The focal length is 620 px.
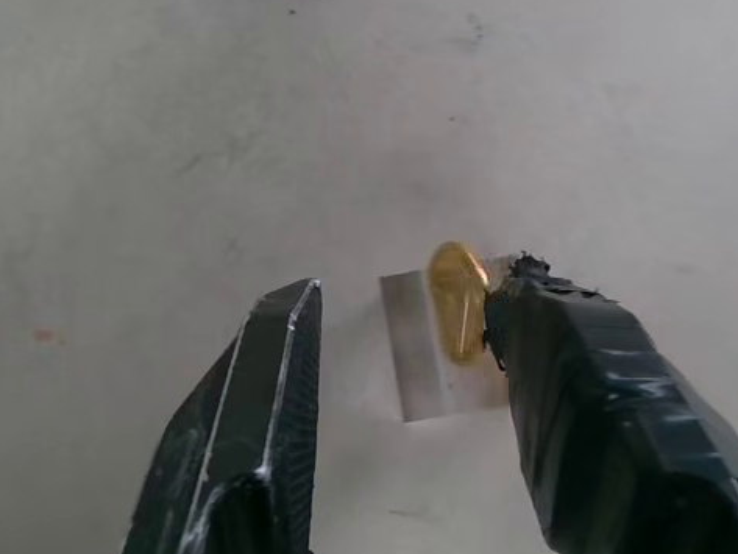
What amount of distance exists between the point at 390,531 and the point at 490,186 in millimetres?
80

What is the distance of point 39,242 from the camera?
0.473 ft

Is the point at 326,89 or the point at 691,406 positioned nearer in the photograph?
the point at 691,406

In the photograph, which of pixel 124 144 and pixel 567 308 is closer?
pixel 567 308

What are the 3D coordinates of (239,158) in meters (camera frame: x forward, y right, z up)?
(0.150, -0.032, 0.029)

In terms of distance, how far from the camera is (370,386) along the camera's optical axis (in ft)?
0.433

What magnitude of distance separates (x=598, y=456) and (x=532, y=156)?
0.319 feet

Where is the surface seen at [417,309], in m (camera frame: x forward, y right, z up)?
(0.135, 0.011, -0.007)

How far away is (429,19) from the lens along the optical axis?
160 mm

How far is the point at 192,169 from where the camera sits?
0.150 meters

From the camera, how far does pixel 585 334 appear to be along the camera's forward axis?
72 mm

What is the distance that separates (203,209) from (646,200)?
0.346ft

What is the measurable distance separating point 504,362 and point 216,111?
100 millimetres

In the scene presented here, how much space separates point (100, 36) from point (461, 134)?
0.099 m

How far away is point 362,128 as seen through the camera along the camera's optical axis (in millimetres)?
152

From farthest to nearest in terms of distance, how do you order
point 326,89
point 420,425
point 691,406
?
point 326,89 → point 420,425 → point 691,406

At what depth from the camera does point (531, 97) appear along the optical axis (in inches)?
6.06

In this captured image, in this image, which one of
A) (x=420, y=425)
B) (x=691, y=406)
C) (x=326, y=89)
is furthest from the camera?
(x=326, y=89)

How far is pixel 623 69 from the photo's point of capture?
6.13 inches

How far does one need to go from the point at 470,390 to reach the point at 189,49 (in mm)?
112

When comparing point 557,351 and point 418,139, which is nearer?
point 557,351

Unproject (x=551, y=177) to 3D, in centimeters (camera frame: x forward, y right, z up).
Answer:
(14.8, 4.4, 2.4)

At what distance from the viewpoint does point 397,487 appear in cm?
12.3
